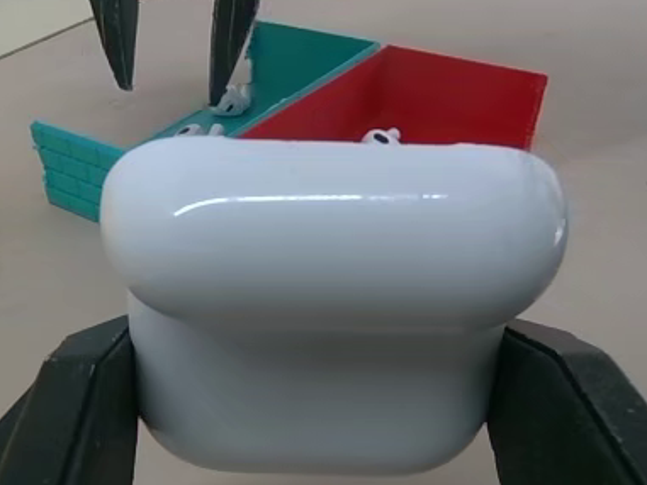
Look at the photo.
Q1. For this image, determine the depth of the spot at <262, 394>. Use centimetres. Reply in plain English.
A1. The distance from the camera to the spot at <262, 394> comes out to 8.5 centimeters.

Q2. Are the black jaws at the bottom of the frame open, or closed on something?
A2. Closed on an object

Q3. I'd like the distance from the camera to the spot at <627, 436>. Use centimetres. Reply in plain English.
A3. The camera sees the spot at <627, 436> at a depth of 6.8 centimeters.

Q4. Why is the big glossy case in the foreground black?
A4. It's actually white, not black.

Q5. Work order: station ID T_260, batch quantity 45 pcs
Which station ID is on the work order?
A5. T_260

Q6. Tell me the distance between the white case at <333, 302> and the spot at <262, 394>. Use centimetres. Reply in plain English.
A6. Measured in 3D, the distance from the white case at <333, 302> to the spot at <262, 394> is 2.0 centimeters.

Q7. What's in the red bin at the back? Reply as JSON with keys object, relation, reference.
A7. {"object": "small white earbud", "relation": "in", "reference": "red bin"}

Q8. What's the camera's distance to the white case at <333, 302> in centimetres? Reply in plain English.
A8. In camera coordinates, the white case at <333, 302> has a depth of 7.3 centimeters.

